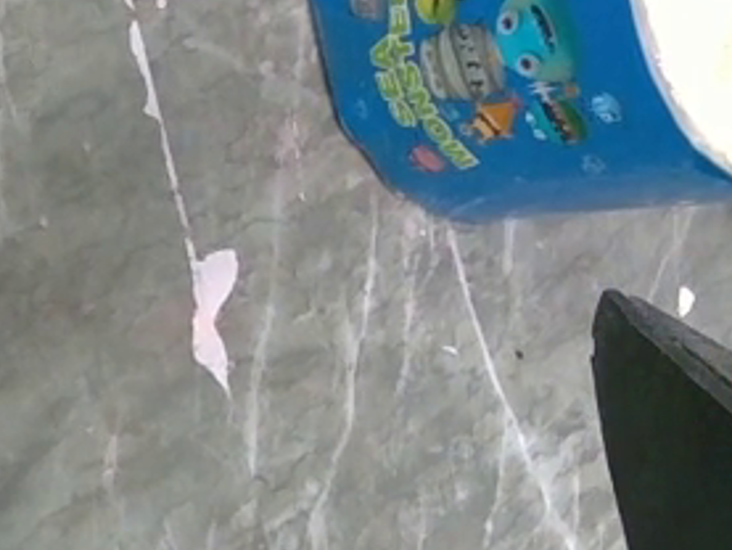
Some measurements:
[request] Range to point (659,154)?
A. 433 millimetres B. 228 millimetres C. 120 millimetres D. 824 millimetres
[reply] B
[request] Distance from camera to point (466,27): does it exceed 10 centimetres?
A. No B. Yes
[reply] B
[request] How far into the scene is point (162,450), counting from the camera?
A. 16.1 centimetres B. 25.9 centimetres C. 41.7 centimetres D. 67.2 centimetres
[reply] B
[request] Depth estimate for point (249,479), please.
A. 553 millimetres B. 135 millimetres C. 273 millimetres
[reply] C
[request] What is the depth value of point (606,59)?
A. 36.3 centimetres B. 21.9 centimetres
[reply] B
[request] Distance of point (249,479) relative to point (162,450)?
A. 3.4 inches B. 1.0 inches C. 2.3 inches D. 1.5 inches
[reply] B
